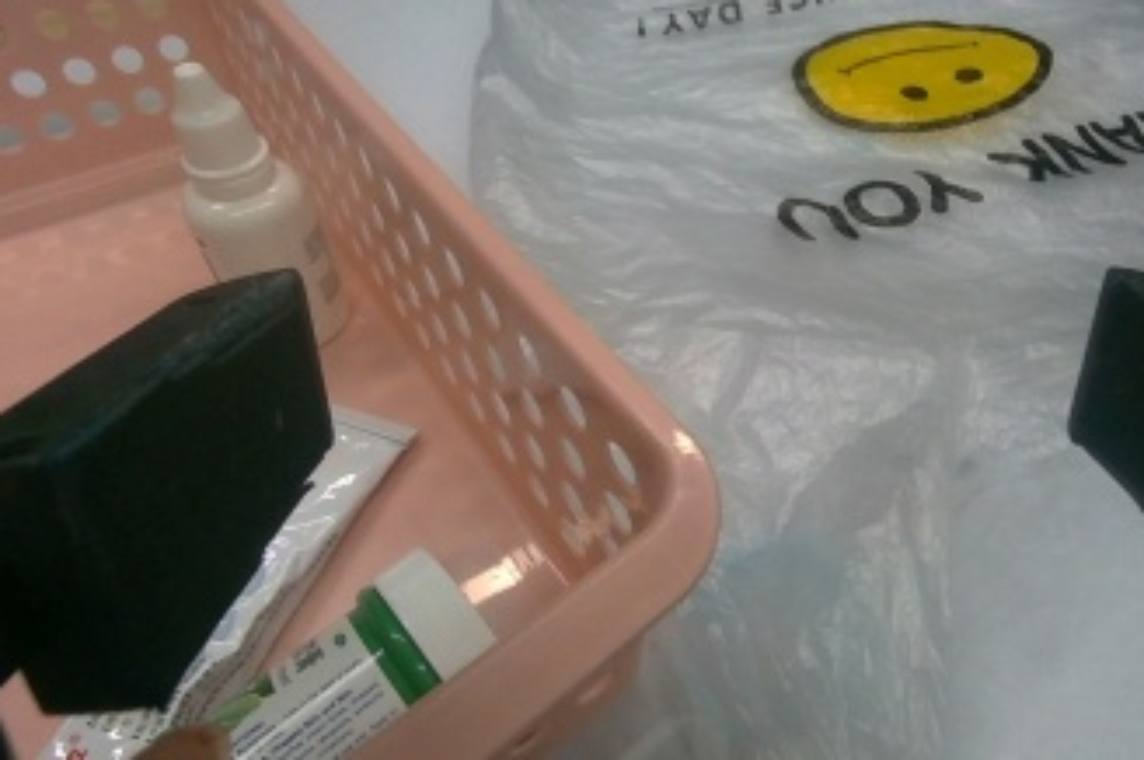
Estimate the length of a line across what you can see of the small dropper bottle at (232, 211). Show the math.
Actual span ≈ 3.0 cm
Endpoints: (192, 232), (301, 177)
Span in the image = √((301 − 192)² + (232 − 177)²) = 122 px
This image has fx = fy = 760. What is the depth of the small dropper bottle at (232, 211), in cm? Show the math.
Distance from the camera = focal length × actual span / span in the image = 760 × 3.0 / 122 = 18.7 cm
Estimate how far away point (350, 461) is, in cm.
19.4
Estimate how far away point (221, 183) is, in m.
0.186
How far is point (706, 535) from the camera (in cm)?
10.6
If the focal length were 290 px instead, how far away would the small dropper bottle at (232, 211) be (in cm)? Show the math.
Distance from the camera = focal length × actual span / span in the image = 290 × 3.0 / 122 = 7.1 cm
